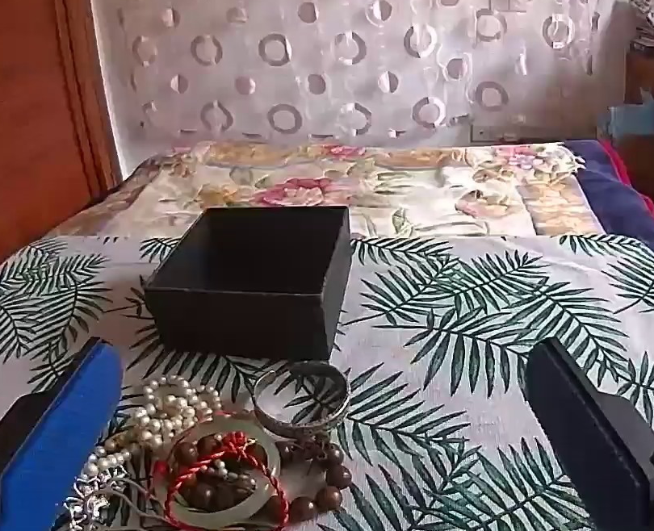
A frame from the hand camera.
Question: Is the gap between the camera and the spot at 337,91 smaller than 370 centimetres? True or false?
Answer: true

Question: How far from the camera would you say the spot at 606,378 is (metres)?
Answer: 0.286 metres

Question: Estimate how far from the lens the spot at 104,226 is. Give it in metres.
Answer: 1.091 metres

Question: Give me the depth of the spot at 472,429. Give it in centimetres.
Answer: 27.3 centimetres

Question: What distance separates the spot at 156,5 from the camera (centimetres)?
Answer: 197.5 centimetres

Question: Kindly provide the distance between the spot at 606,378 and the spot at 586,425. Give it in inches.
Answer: 10.0 inches

